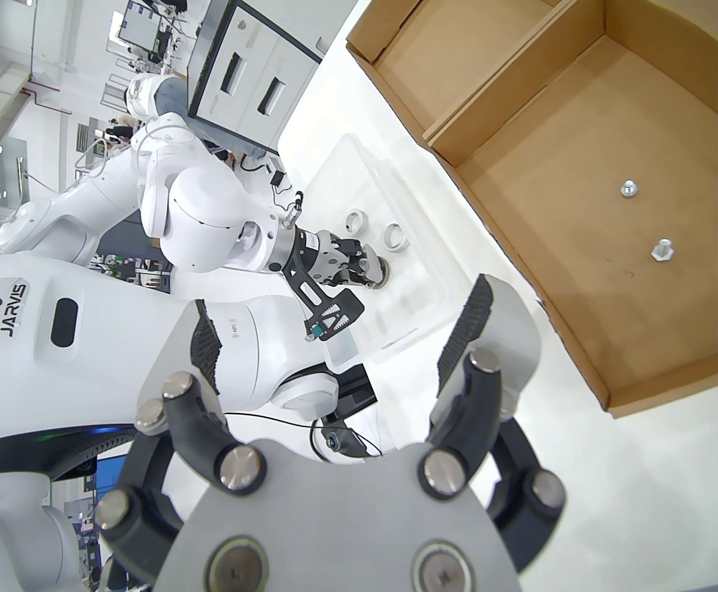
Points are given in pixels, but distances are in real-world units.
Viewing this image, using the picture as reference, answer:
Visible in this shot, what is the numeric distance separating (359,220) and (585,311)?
345 mm

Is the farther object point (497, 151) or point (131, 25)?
point (131, 25)

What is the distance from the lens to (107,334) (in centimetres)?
34.7

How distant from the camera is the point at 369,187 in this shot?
47.3 cm

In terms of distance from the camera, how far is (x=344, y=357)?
1.257 feet

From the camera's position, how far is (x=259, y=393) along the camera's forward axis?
49.1 centimetres

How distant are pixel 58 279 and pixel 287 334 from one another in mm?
333

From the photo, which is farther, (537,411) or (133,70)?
(133,70)

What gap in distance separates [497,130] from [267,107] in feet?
2.847

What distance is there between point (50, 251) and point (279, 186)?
197.3 cm

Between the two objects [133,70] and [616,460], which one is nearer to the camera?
[616,460]

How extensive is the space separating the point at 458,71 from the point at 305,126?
39.0cm

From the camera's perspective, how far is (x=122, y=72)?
4089 mm

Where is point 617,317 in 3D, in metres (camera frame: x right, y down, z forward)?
(0.249, 0.028, 0.227)

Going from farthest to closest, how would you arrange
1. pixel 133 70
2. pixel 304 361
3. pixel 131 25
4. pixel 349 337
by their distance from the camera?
pixel 133 70 → pixel 131 25 → pixel 304 361 → pixel 349 337

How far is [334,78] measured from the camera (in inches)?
22.90

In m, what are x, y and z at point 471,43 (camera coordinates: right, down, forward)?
(0.179, -0.345, 0.353)

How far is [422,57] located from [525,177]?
0.939 ft

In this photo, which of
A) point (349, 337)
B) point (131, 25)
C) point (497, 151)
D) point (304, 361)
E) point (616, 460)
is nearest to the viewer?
point (616, 460)

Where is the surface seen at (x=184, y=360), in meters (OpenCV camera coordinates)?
(-0.053, 0.024, 0.088)

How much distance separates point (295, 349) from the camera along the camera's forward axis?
508 mm

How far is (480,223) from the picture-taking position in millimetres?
332

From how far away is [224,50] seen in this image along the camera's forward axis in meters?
0.741
